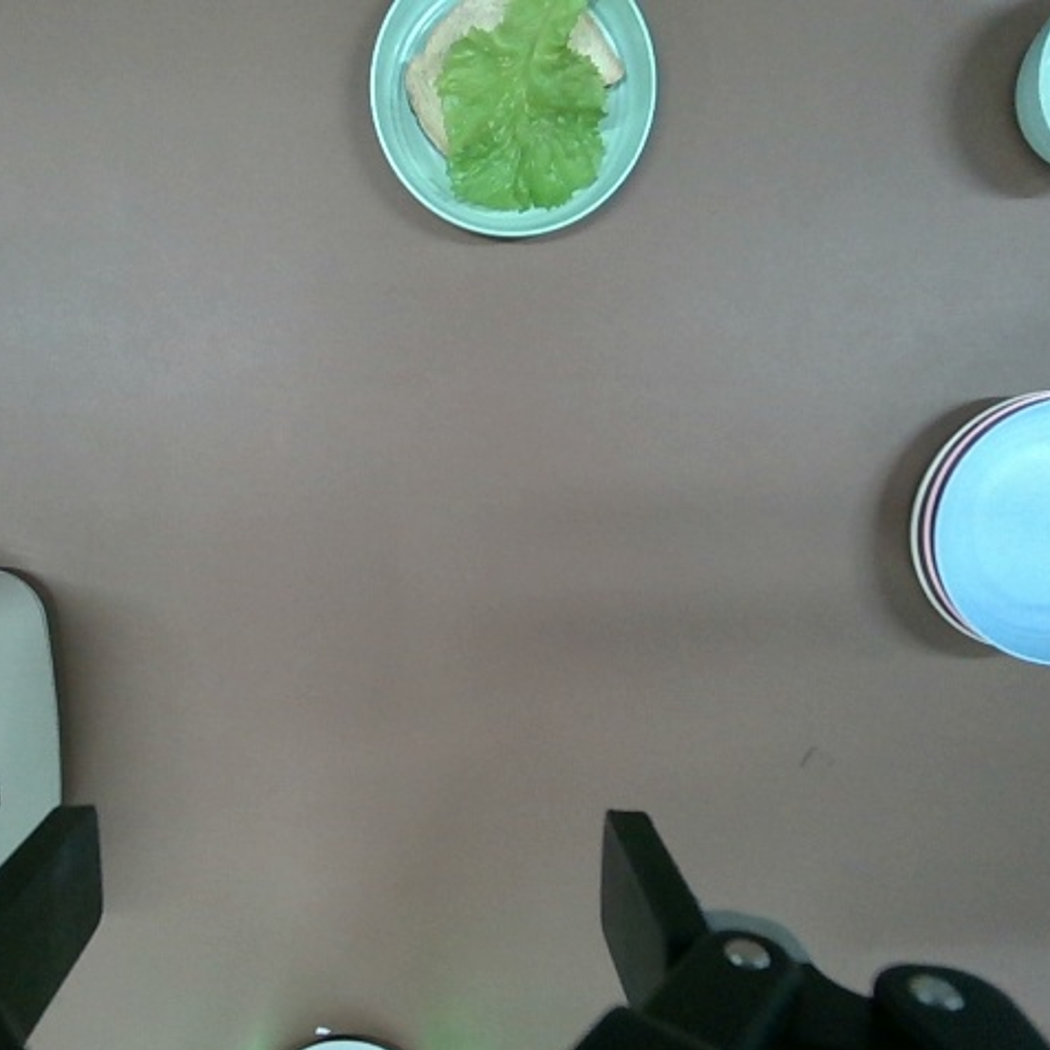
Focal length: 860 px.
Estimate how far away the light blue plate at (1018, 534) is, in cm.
64.9
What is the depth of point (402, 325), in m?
0.625
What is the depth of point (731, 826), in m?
0.691
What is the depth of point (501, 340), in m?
0.628
